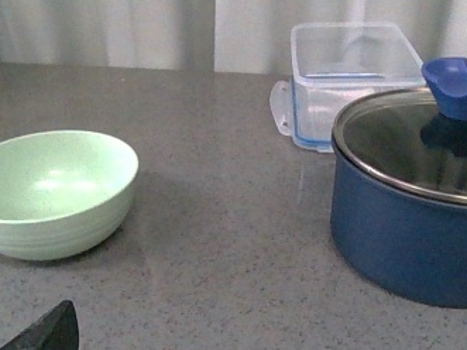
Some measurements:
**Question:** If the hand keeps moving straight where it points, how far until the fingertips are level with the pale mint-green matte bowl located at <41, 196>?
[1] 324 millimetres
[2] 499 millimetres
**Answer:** [1] 324 millimetres

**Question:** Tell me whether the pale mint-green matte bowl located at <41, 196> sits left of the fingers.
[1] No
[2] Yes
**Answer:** [2] Yes

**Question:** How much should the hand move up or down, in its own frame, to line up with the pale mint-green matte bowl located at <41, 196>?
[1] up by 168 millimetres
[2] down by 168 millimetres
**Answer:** [2] down by 168 millimetres

